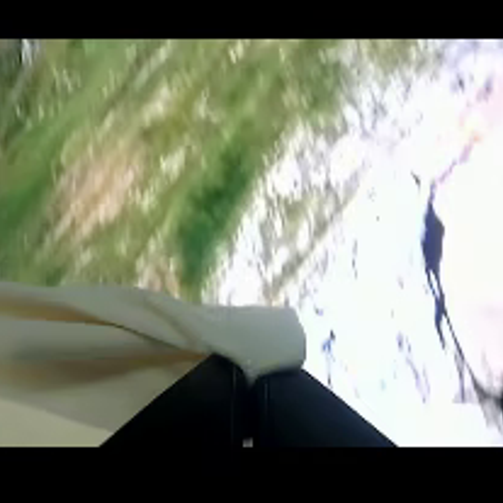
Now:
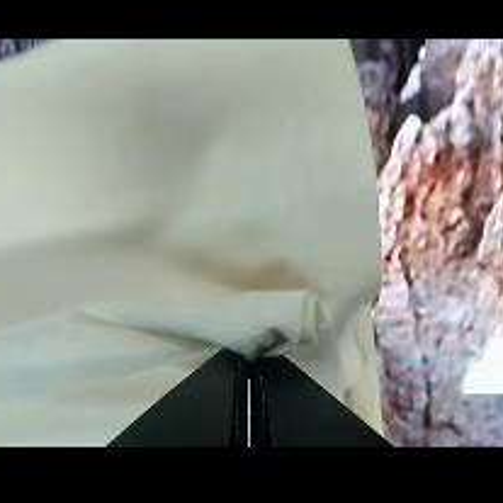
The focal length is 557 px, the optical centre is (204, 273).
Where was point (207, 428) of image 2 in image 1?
on the gripper
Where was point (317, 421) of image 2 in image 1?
on the gripper
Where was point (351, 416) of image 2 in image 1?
on the gripper
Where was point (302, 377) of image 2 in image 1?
on the gripper
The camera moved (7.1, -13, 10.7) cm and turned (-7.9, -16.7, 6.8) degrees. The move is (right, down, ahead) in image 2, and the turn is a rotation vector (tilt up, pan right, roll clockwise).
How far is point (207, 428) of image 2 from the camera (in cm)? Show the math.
In image 1: it moves with the camera, so can't triangulate
Estimated depth ~ 10.8 cm
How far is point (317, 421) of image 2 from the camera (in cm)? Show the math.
In image 1: it moves with the camera, so can't triangulate
Estimated depth ~ 10.9 cm
